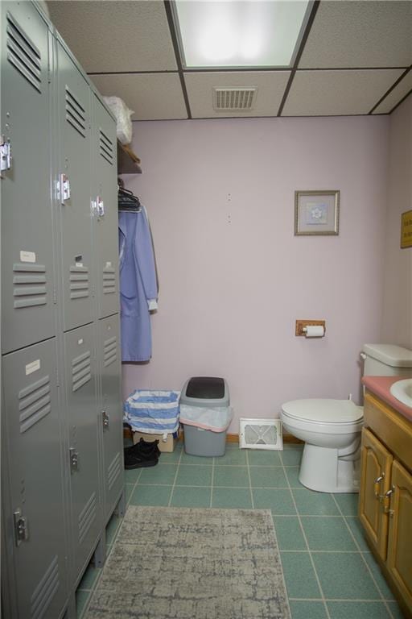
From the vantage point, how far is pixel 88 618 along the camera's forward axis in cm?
132

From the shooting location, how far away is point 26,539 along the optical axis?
0.97m

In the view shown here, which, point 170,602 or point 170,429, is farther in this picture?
point 170,429

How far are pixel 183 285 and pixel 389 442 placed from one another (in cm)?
174

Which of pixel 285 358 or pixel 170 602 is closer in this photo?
pixel 170 602

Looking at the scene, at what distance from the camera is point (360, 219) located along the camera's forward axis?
259 cm

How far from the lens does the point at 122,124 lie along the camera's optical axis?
6.66ft

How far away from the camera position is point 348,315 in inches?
104

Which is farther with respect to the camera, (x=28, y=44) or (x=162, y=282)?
(x=162, y=282)

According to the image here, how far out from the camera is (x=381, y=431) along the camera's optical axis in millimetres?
1497

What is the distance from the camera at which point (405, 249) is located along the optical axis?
7.59ft

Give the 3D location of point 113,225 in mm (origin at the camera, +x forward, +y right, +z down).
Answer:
(1740, -469, -425)

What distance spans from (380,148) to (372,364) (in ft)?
5.20

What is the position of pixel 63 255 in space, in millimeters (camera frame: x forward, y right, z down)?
(1205, -497, -190)

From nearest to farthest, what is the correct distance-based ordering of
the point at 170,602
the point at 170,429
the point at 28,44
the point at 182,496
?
1. the point at 28,44
2. the point at 170,602
3. the point at 182,496
4. the point at 170,429

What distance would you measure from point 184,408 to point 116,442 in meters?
0.75

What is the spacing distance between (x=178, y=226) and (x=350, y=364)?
1709 millimetres

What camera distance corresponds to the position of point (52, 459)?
112 cm

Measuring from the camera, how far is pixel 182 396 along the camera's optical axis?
8.29 ft

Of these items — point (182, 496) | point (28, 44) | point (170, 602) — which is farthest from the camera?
point (182, 496)

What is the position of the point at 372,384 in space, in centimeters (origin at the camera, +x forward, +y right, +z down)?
(161, 78, 35)

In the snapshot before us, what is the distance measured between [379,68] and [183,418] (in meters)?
2.48

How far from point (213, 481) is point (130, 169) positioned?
224cm
